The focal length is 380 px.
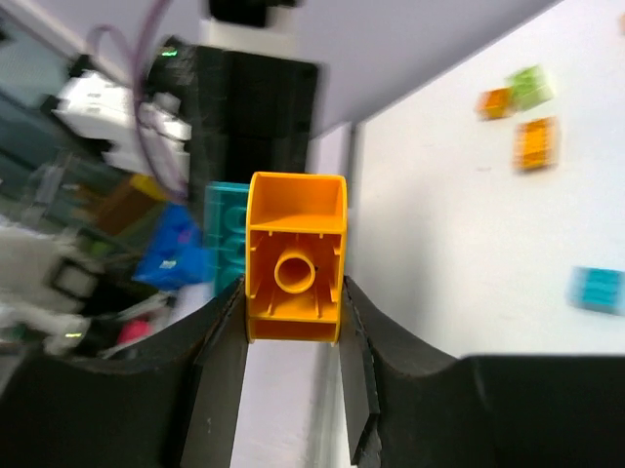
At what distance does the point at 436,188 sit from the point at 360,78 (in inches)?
12.62

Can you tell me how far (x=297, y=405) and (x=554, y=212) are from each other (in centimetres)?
37.5

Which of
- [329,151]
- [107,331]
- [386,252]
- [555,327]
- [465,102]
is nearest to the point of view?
[555,327]

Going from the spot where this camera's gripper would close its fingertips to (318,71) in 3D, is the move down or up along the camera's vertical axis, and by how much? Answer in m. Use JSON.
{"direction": "up", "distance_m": 0.121}

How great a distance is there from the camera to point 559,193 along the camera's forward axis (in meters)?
0.394

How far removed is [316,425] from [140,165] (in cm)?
40.3

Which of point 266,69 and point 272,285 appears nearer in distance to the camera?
point 272,285

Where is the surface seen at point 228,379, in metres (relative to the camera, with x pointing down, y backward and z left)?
(0.039, -0.106, 0.024)

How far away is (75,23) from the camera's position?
2.298ft

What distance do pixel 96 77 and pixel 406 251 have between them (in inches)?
16.89

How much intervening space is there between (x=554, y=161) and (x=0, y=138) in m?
4.339

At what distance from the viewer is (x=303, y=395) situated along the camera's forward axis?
1.620 ft

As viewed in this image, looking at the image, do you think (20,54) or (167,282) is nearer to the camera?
(167,282)

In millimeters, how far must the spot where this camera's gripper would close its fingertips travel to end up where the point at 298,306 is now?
16

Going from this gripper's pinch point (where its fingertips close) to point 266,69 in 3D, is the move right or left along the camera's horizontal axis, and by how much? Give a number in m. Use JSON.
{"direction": "left", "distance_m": 0.022}

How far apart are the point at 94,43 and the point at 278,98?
68.6cm

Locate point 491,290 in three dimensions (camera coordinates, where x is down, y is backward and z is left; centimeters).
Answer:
(5.2, -39.3, -18.5)

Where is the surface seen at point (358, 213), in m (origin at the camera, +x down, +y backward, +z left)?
(-0.043, -0.613, -0.073)

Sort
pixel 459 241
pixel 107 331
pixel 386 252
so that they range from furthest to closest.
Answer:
pixel 107 331, pixel 386 252, pixel 459 241

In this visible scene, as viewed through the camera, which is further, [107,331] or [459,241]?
[107,331]

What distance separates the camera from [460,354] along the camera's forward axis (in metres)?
0.074

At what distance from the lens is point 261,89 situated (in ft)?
0.775

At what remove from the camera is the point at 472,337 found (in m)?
0.382

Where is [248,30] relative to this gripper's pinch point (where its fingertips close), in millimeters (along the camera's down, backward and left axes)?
(-150, -93, 35)

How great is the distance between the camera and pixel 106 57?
74.0 cm

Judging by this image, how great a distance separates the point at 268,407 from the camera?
0.526 m

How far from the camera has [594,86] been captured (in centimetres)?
42.7
